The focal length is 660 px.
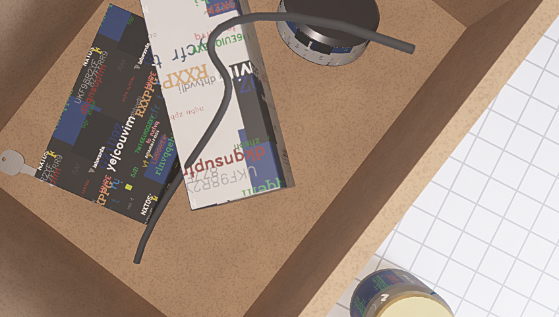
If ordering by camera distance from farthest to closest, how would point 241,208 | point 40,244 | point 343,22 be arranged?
1. point 241,208
2. point 40,244
3. point 343,22

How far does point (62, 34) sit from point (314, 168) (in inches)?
9.82

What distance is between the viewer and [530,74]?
0.612 meters

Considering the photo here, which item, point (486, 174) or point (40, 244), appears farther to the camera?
point (486, 174)

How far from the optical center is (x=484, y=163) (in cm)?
61.1

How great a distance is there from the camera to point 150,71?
0.536 metres

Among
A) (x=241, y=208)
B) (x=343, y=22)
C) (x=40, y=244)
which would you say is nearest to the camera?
(x=343, y=22)

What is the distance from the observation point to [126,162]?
1.757 ft

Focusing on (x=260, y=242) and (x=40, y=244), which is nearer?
(x=40, y=244)

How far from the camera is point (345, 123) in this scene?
605 millimetres

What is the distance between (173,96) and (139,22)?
0.128m

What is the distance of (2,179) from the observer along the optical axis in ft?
1.963

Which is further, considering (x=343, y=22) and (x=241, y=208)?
(x=241, y=208)

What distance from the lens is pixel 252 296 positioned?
603 mm

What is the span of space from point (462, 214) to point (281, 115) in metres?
0.189

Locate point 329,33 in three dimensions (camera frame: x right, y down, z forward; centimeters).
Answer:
(4.1, -10.1, 53.8)

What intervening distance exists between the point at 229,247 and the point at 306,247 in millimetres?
88

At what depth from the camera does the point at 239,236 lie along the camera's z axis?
60.3cm

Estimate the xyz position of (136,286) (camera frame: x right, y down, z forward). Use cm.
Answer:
(-13.0, 11.6, 60.1)

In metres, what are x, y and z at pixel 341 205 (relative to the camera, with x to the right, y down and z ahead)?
(0.050, 0.038, 0.538)

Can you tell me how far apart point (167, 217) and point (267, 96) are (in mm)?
177

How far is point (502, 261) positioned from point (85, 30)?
43.6 cm

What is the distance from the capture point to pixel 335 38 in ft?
1.761
